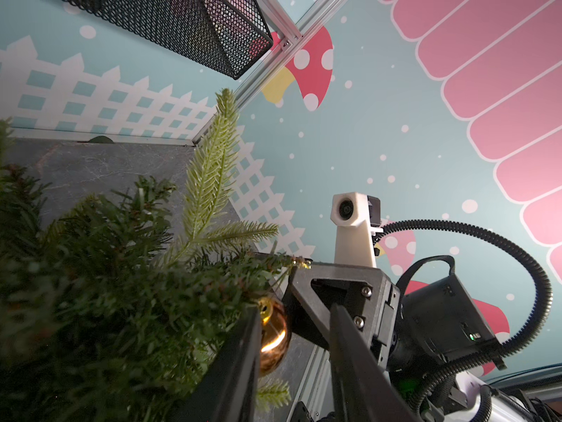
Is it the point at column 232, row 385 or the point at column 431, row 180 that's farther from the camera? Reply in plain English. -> The point at column 431, row 180 is farther.
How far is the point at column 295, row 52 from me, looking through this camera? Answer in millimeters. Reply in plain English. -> 628 millimetres from the camera.
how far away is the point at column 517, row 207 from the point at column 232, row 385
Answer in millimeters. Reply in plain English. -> Estimated: 680 millimetres.
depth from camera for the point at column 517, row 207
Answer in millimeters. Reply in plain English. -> Approximately 497 millimetres.
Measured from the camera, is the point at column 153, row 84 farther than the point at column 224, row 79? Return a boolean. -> false
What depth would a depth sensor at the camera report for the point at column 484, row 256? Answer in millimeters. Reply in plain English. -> Around 539 millimetres.
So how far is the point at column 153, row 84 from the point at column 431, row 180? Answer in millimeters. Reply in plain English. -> About 656 millimetres apart.
